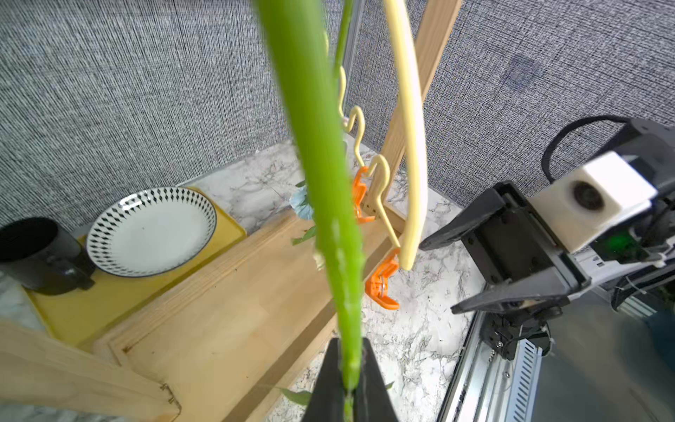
lens-to-spot at (162,211) distance: 50.0 cm
lens-to-spot at (468,29) distance: 57.9 cm
lens-to-spot at (425,52) distance: 37.1 cm
